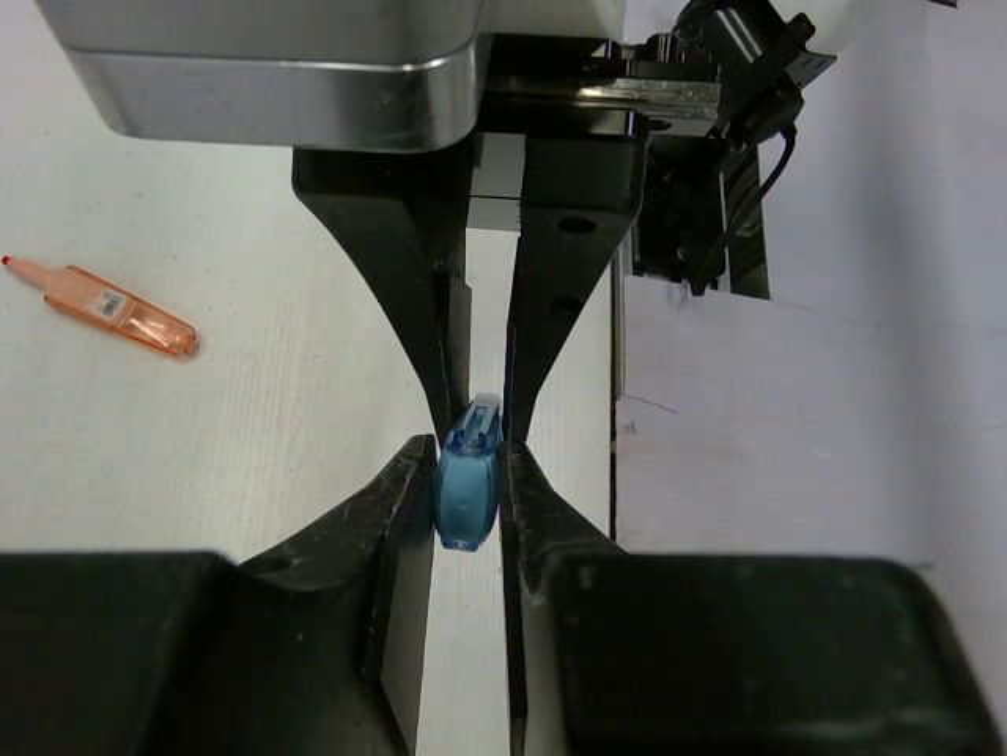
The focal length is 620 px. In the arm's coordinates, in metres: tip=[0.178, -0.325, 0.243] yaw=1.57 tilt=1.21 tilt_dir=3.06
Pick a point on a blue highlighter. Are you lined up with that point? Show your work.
Blue highlighter: pixel (466, 471)
Where the gripper would land, going straight down: (469, 453)
Error right in the image ≈ -0.004 m
Error up in the image ≈ -0.009 m
Image right, in the arm's axes = (cos(yaw), sin(yaw)) = (cos(1.57), sin(1.57)) = (0.001, 1.000)
Image up, in the arm's axes = (-sin(yaw), cos(yaw)) = (-1.000, 0.001)
Move = error right * image right + error up * image up = -0.004 * (0.001, 1.000) + (-0.009) * (-1.000, 0.001) = (0.009, -0.004) m
New position = tip + move = (0.178, -0.325) + (0.009, -0.004) = (0.187, -0.329) m
Length of the move = sqrt(0.009^2 + (-0.004)^2) = 0.010 m
Lined up (within 0.02 m)? 0.010 < 0.02, so yes
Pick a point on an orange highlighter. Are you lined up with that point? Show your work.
Orange highlighter: pixel (74, 292)
Where the gripper would land, going straight down: (469, 453)
Error right in the image ≈ -0.192 m
Error up in the image ≈ 0.126 m
Image right, in the arm's axes = (cos(yaw), sin(yaw)) = (cos(1.57), sin(1.57)) = (0.001, 1.000)
Image up, in the arm's axes = (-sin(yaw), cos(yaw)) = (-1.000, 0.001)
Move = error right * image right + error up * image up = -0.192 * (0.001, 1.000) + 0.126 * (-1.000, 0.001) = (-0.126, -0.192) m
New position = tip + move = (0.178, -0.325) + (-0.126, -0.192) = (0.052, -0.517) m
Length of the move = sqrt((-0.126)^2 + (-0.192)^2) = 0.230 m
Lined up (within 0.02 m)? 0.230 >= 0.02, so no
